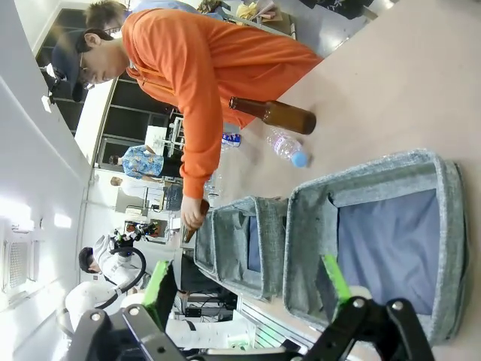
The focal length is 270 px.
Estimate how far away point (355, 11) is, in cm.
117.2
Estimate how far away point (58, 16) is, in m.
3.662
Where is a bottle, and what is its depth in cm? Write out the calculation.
Pixel: (279, 114)
Edges: (269, 124), (276, 101)
Size in the image = √((276 − 269)² + (124 − 101)²) = 24 px
Real size ≈ 5.1 cm
Distance from the camera = focal length × real size ÷ size in the image = 270 × 5.1 ÷ 24 = 57.4 cm
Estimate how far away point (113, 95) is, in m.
5.649
